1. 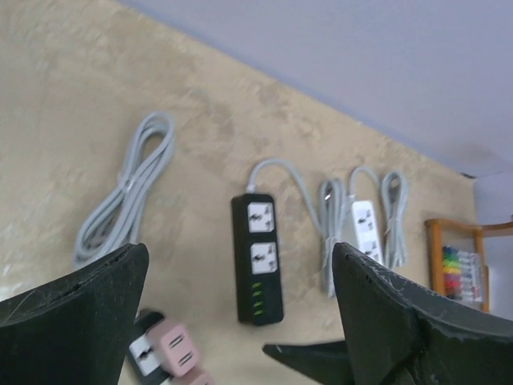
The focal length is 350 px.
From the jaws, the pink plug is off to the left as seen in the photo.
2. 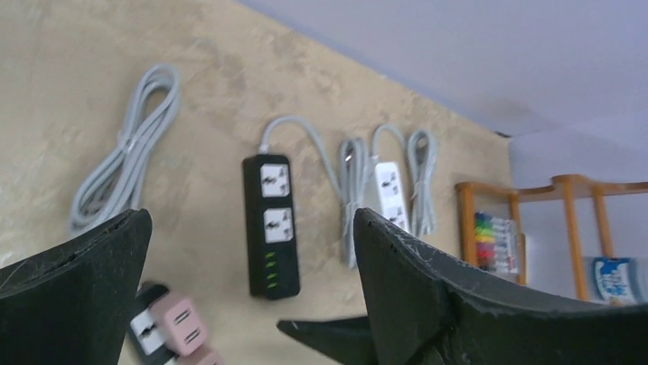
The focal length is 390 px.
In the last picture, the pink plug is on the left.
